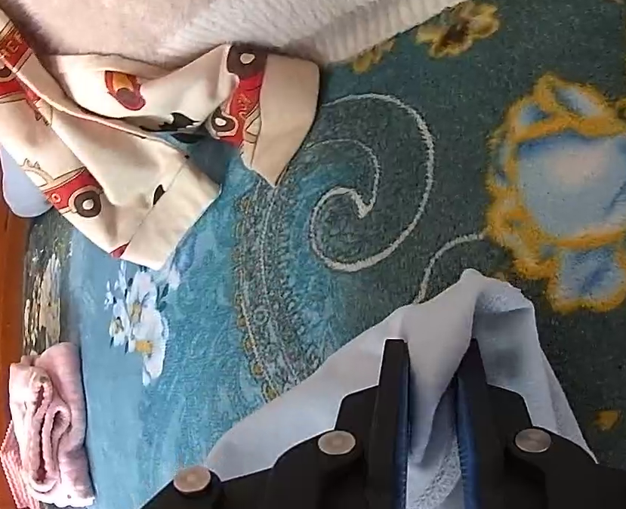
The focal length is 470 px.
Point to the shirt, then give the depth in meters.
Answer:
(491, 319), 0.120 meters

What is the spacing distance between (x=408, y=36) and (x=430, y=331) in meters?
0.15

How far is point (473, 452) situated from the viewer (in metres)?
0.08

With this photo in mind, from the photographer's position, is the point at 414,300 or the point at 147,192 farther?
the point at 147,192

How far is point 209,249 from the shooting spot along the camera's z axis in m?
0.30

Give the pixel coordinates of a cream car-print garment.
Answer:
[121, 137]

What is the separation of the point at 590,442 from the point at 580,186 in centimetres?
8.4

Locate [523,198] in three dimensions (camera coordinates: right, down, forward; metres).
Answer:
(0.071, -0.019, 0.146)

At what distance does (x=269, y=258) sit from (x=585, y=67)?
17.9 cm

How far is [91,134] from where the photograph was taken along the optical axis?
0.25 meters

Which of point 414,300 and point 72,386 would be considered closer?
point 414,300

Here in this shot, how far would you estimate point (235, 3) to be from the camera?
195 mm

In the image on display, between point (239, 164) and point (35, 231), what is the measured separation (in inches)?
33.29

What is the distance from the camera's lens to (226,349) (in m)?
0.27

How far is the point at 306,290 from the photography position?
223 mm

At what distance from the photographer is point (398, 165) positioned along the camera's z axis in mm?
191

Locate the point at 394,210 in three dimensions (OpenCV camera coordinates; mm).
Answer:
(34, -18, 189)

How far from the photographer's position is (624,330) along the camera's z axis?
113 millimetres

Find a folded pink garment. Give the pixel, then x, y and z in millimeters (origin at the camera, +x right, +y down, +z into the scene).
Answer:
(46,417), at (-342, 198, 482)

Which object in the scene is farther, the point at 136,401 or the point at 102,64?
the point at 136,401
